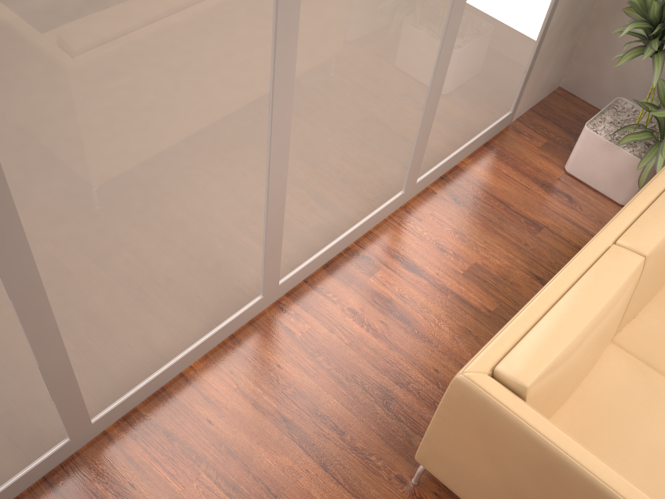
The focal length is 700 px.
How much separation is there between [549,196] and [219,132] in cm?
233

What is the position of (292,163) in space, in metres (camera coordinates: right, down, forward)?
(-0.15, -0.32, 2.71)

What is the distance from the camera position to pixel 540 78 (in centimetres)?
435

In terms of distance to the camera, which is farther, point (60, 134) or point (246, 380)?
point (246, 380)

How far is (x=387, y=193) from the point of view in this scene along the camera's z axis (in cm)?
357

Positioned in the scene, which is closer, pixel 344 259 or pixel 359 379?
pixel 359 379

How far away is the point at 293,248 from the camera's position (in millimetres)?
3120

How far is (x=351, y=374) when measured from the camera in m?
3.06

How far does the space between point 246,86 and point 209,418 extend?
135 cm

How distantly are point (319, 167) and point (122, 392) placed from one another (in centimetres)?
119

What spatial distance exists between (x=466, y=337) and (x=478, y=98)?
1289mm

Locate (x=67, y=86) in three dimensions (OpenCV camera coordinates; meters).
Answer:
(-0.63, -0.38, 1.73)

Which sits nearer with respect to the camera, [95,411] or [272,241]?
[95,411]

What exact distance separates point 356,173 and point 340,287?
561 millimetres

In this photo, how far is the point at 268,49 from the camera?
223 centimetres

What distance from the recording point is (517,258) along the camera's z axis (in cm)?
365

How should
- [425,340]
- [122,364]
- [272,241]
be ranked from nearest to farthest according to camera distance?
1. [122,364]
2. [272,241]
3. [425,340]

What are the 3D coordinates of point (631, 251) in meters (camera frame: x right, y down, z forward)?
(1.09, 0.01, 2.60)

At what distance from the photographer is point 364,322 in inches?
128

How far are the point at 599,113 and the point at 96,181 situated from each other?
3.04m

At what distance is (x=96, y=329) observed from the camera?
2.33 metres

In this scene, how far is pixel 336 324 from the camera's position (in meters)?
3.24

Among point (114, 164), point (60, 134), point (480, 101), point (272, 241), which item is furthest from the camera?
point (480, 101)
